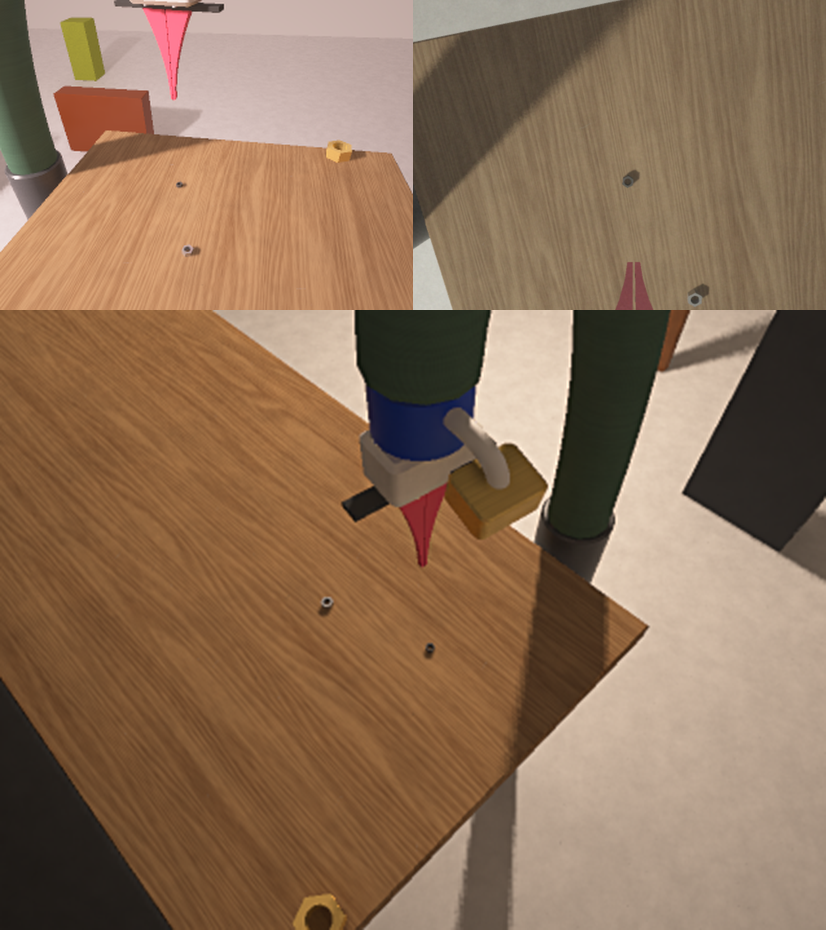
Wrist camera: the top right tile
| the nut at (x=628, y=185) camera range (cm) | 30.9 |
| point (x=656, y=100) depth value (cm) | 30.1 |
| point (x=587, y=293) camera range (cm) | 33.2 |
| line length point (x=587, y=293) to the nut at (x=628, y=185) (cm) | 11.8 |
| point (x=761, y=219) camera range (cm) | 31.2 |
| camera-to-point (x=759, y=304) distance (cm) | 32.5 |
